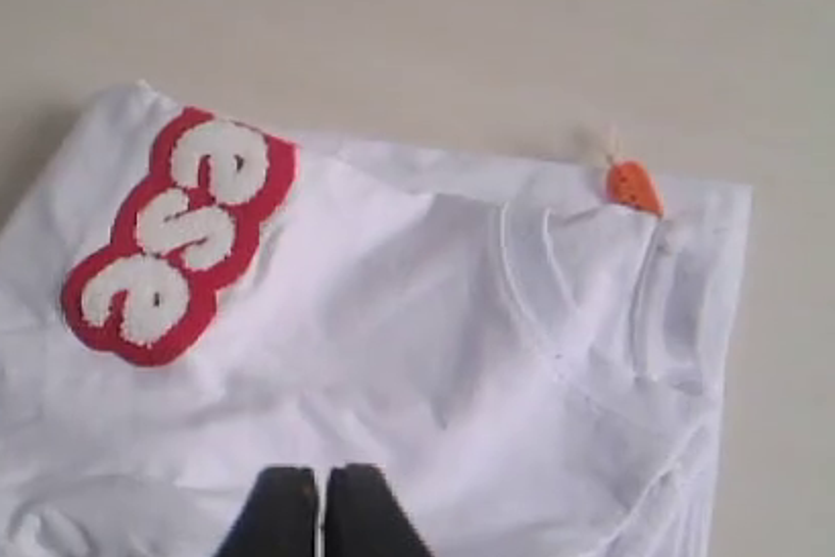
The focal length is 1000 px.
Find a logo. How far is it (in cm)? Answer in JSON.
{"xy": [186, 229], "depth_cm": 42.2}
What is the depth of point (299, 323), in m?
0.422
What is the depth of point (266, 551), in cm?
9.4
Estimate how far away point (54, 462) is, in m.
0.392
